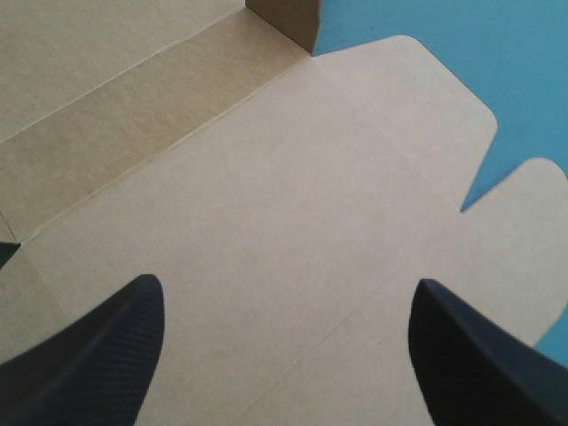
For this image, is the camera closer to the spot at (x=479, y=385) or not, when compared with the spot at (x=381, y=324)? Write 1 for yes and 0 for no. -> 1
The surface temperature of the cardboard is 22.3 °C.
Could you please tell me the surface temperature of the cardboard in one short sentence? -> The cardboard's surface temperature is 22.3 °C.
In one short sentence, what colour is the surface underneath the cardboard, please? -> The surface is blue.
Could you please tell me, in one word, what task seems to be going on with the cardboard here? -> Folding
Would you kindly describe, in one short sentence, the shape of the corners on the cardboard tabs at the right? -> The corners of the tabs are rounded.
